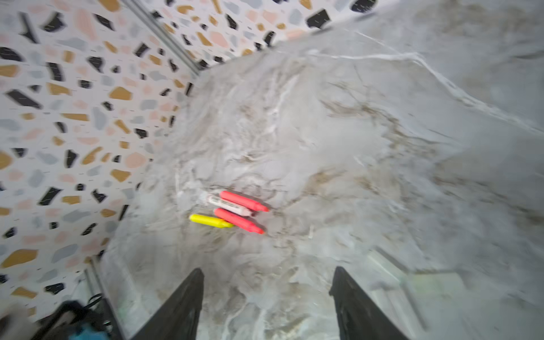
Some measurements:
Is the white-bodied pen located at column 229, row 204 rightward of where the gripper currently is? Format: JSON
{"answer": false}
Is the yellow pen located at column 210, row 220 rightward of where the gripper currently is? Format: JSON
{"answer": false}
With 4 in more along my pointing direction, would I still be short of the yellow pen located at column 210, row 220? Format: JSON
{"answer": true}
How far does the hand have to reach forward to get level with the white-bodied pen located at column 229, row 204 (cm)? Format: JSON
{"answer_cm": 22.5}
